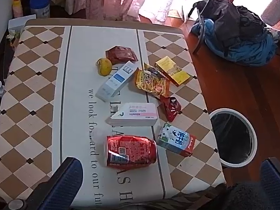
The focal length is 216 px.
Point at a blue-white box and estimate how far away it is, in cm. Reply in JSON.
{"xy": [116, 80], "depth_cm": 53.6}
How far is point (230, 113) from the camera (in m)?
0.88
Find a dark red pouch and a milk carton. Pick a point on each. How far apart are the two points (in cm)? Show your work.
Dark red pouch: pixel (121, 53), depth ≈ 60.4 cm
Milk carton: pixel (177, 144), depth ≈ 49.7 cm
Offset in the image plane ≈ 28.1 cm
Depth offset = 60.4 − 49.7 = 10.7 cm
Distance = √(offset in the image plane² + depth offset²) = √(28.1² + 10.7²) = 30.1 cm
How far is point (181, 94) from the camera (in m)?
0.62
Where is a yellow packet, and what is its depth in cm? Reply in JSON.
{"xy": [173, 70], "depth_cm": 64.6}
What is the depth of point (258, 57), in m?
1.40
